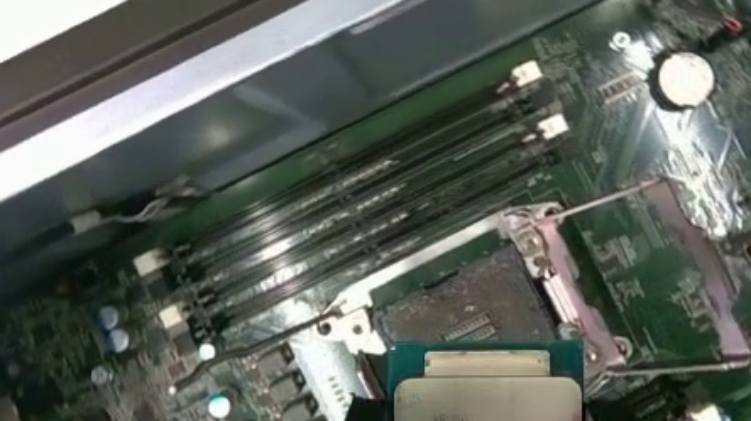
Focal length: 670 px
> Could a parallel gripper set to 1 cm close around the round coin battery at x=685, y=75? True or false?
false
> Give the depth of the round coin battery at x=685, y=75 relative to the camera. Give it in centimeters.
24.7 cm
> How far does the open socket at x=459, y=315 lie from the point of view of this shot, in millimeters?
247 mm
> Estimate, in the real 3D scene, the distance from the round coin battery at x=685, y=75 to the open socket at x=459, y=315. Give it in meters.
0.122 m
